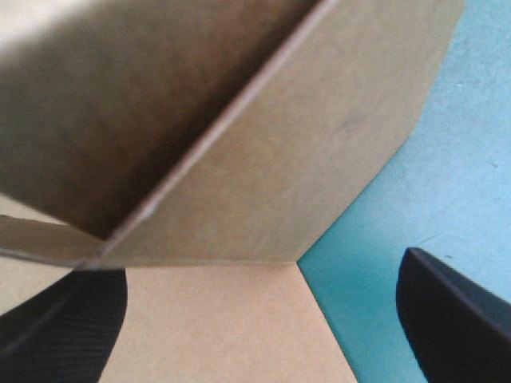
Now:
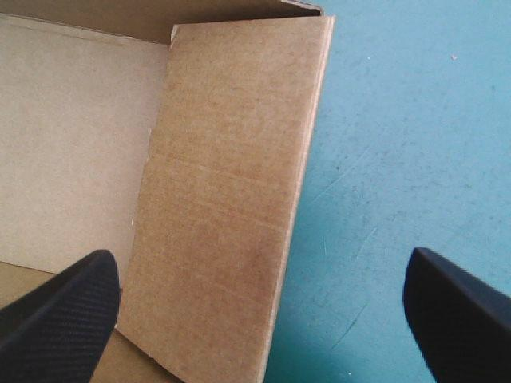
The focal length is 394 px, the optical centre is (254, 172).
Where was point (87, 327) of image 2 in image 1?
on the gripper
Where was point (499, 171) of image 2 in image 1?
out of view
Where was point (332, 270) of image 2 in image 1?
out of view
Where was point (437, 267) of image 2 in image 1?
on the gripper
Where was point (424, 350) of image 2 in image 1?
on the gripper
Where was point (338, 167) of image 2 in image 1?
out of view
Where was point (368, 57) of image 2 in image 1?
out of view
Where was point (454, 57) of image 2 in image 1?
out of view
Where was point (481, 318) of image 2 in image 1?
on the gripper
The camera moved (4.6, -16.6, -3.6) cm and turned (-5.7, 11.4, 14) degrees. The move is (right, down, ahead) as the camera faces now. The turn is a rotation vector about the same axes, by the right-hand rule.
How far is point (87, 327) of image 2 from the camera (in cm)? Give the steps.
Same point in image 1: it moves with the camera, so can't triangulate
Depth: about 10.2 cm
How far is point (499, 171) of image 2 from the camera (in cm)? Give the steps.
Same point in image 1: out of view, so can't triangulate
Depth: about 26.8 cm
